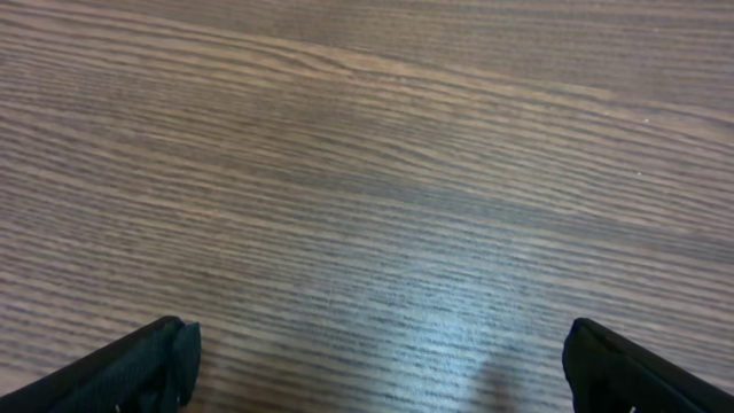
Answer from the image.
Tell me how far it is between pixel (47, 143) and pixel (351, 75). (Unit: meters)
Roughly 0.133 meters

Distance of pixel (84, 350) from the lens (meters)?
Roughly 0.117 meters

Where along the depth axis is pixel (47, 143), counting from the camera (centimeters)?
Roughly 15.2 centimeters

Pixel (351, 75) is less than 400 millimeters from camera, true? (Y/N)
Y

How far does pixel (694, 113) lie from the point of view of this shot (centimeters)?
Roughly 18.0 centimeters

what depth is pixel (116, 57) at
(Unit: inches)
Roughly 7.0 inches

